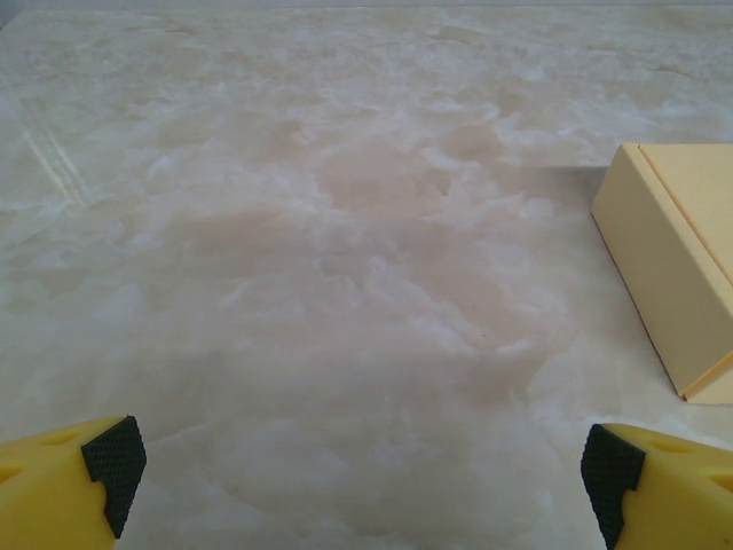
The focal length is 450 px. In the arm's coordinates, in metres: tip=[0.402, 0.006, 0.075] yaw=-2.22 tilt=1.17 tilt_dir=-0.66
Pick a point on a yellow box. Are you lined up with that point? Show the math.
Yellow box: at (662, 206)
Spot straight below the gripper: (356, 516)
Offset right in the image ≈ 0.115 m
Offset up in the image ≈ 0.098 m
Image right, in the arm's axes = (cos(yaw), sin(yaw)) = (cos(-2.22), sin(-2.22)) = (-0.605, -0.797)
Image up, in the arm's axes = (-sin(yaw), cos(yaw)) = (0.797, -0.605)
Move = offset right * image right + offset up * image up = 0.115 * (-0.605, -0.797) + 0.098 * (0.797, -0.605) = (0.009, -0.151) m
Goal = tip + move = (0.402, 0.006) + (0.009, -0.151) = (0.411, -0.145) m
Length of the move = sqrt(0.009^2 + (-0.151)^2) = 0.151 m
Lined up (within 0.02 m)? 0.151 >= 0.02, so no
